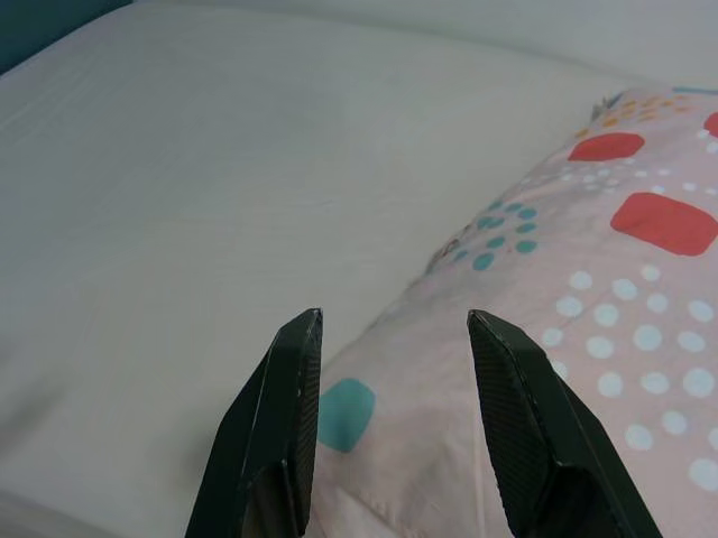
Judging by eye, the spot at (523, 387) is 3.2 inches from the camera.
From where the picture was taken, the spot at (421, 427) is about 9.3 inches away.
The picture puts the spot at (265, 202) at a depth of 19.8 inches.
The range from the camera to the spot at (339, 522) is 10.8 inches.
